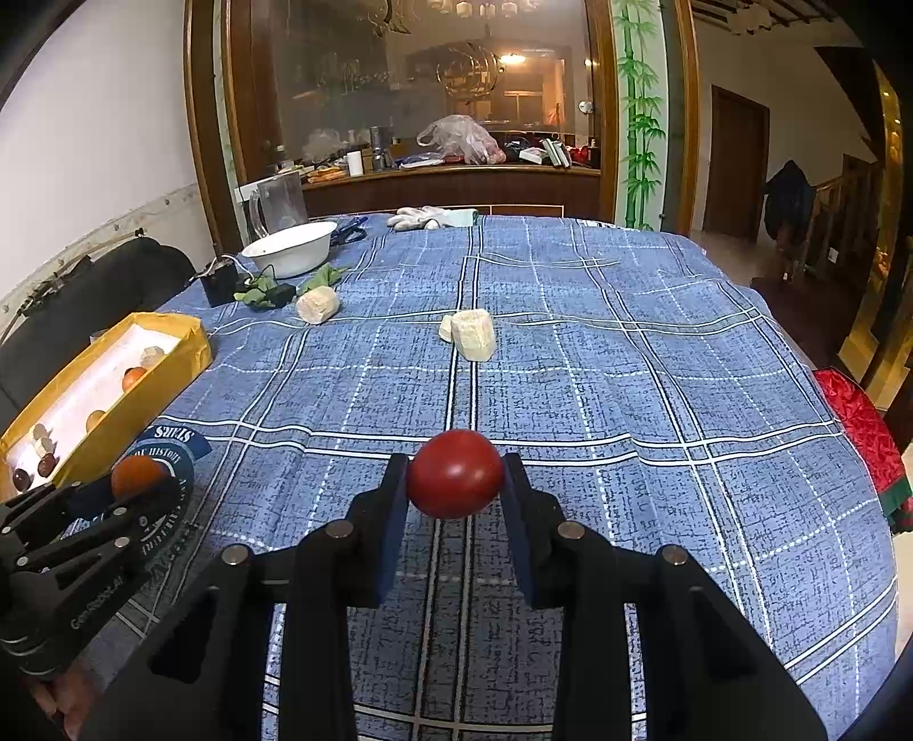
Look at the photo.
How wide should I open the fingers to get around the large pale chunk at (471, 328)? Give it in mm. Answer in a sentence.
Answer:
Measured across, the large pale chunk at (471, 328) comes to 30 mm.
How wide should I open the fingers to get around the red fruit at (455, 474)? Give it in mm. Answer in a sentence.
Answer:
Measured across, the red fruit at (455, 474) comes to 30 mm.
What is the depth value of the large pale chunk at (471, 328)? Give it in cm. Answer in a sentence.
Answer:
Looking through the camera, the large pale chunk at (471, 328) is about 24.3 cm away.
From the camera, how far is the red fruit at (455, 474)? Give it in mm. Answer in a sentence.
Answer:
In camera coordinates, the red fruit at (455, 474) has a depth of 97 mm.
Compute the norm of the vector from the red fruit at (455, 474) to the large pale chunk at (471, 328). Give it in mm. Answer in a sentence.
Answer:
The red fruit at (455, 474) and the large pale chunk at (471, 328) sit about 158 mm from each other.
